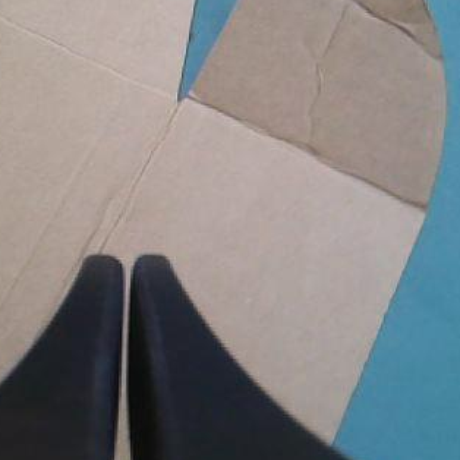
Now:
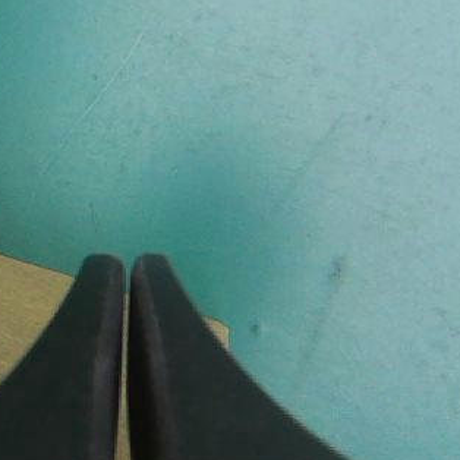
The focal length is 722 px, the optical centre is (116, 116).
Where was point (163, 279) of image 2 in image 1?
on the gripper
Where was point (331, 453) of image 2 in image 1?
on the gripper
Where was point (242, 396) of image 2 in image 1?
on the gripper
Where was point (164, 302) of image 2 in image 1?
on the gripper
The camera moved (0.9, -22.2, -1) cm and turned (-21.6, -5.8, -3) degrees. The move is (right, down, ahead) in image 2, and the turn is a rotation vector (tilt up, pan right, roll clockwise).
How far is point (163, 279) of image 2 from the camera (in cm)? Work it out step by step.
Match in image 1: it moves with the camera, so can't triangulate
Estimated depth ≈ 10.8 cm
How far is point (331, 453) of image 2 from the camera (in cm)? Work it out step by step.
Match in image 1: it moves with the camera, so can't triangulate
Estimated depth ≈ 6.8 cm
